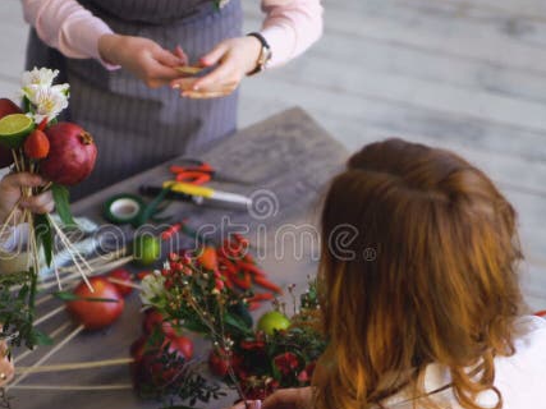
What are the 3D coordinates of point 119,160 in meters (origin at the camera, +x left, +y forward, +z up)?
(0.37, 2.30, 0.11)

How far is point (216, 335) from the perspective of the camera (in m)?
1.55

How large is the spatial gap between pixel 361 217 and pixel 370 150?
3.8 inches

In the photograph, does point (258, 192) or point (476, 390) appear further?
point (258, 192)

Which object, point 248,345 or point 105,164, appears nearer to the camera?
point 248,345

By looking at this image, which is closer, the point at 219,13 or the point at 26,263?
the point at 26,263

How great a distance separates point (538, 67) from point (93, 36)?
7.50ft

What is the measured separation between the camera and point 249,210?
1969 mm

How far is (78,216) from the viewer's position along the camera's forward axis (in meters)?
1.87

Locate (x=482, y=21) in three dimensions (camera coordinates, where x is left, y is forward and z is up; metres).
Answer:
(-0.83, 3.96, 0.73)

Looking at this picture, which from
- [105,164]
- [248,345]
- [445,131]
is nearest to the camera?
[248,345]

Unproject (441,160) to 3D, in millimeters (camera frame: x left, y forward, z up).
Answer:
(-194, 1144, 51)

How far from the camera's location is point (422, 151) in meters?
1.16

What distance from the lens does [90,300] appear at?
1.68 metres

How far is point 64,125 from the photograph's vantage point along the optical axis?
56.6 inches

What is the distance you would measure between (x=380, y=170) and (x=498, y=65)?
2.80 m

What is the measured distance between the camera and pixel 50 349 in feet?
5.52

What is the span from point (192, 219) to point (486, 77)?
214cm

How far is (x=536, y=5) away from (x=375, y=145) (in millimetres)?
3091

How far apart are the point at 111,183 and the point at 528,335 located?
1280 mm

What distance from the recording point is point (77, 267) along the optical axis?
64.5 inches

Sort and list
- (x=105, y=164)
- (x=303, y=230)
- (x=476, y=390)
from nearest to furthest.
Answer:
(x=476, y=390) < (x=303, y=230) < (x=105, y=164)

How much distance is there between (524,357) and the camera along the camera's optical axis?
1278 millimetres
